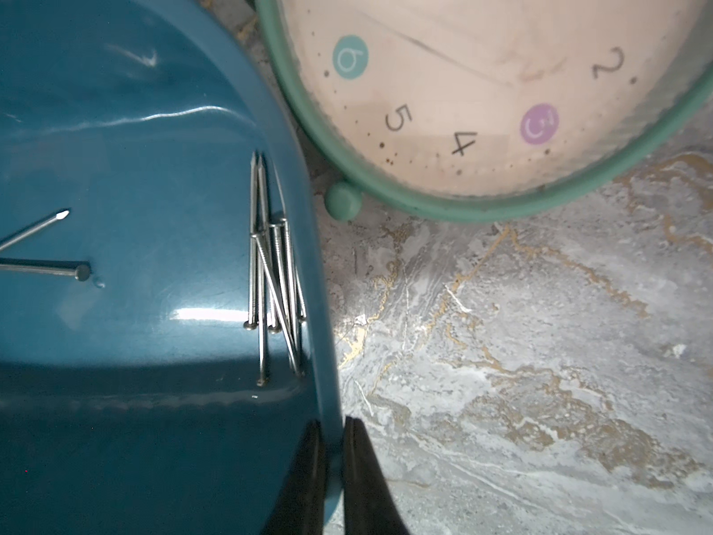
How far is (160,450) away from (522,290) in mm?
182

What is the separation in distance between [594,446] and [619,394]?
0.103ft

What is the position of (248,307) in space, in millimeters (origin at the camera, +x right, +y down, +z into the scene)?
(-52, 18, 142)

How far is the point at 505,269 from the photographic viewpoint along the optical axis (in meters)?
0.137

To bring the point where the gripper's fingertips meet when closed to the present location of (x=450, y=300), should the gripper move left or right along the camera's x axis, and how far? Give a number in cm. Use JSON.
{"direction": "right", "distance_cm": 4.8}

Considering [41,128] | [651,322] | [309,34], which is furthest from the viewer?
[651,322]

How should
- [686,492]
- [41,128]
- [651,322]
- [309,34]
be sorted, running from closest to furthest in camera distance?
[309,34], [41,128], [651,322], [686,492]

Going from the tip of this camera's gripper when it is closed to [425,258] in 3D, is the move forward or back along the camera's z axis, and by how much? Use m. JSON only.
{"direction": "forward", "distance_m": 0.041}

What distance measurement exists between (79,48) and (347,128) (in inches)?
3.49

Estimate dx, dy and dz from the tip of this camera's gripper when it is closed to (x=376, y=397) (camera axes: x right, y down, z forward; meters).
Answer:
(0.015, 0.014, 0.066)

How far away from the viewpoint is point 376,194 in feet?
0.320

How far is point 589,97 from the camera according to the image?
88 millimetres

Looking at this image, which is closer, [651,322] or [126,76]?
[126,76]

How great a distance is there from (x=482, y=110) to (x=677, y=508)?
0.232 m

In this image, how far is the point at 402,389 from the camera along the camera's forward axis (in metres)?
0.159

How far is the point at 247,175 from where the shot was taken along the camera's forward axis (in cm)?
12.4

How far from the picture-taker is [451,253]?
0.445ft

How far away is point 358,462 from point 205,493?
87mm

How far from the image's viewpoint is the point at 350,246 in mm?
136

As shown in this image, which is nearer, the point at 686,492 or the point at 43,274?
the point at 43,274

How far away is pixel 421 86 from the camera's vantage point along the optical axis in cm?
9.0

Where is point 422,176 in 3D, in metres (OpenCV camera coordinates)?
(0.021, -0.027, 0.097)

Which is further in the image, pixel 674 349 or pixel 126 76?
pixel 674 349

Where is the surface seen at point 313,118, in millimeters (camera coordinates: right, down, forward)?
(-14, -44, 93)

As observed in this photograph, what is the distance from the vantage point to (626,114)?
88 millimetres

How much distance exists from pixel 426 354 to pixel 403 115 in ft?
0.344

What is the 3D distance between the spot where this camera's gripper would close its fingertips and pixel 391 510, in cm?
3.5
